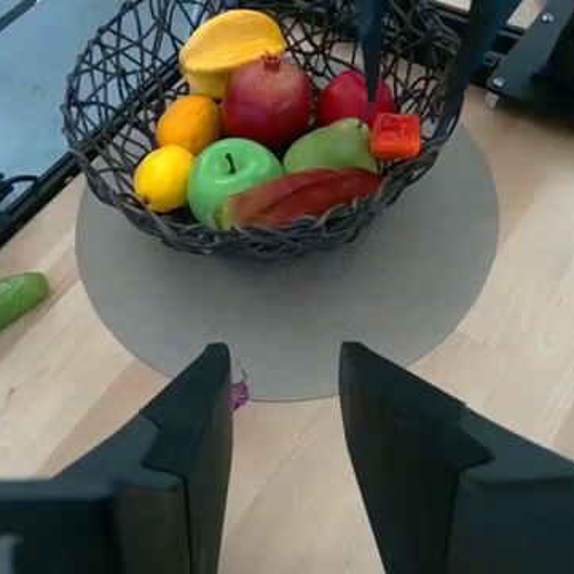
**The red chili — depth?
A: 68cm B: 35cm C: 18cm D: 130cm**
B

**What would the red chili measure tip to tip?
A: 33cm B: 11cm C: 57cm D: 19cm**
B

**For my lab report, what is the width of the red chili?
A: 3cm B: 7cm**
A

